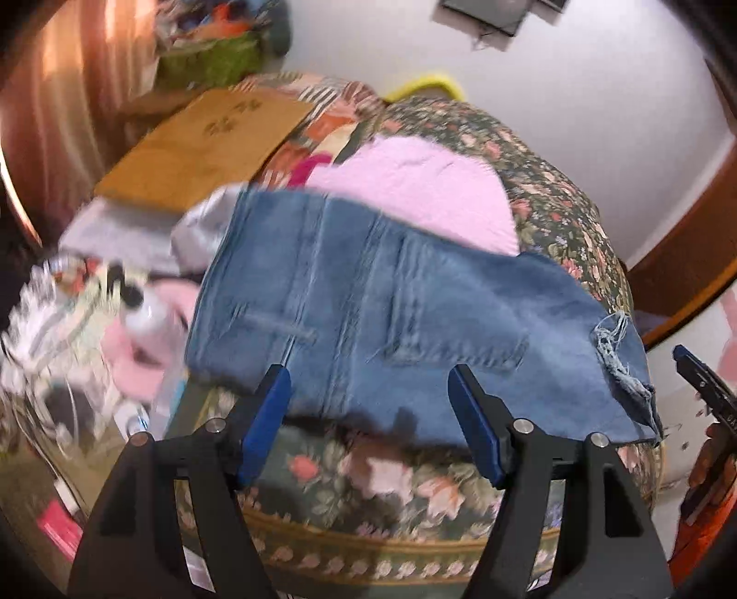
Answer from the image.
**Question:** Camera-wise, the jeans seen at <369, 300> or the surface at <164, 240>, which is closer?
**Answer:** jeans seen at <369, 300>

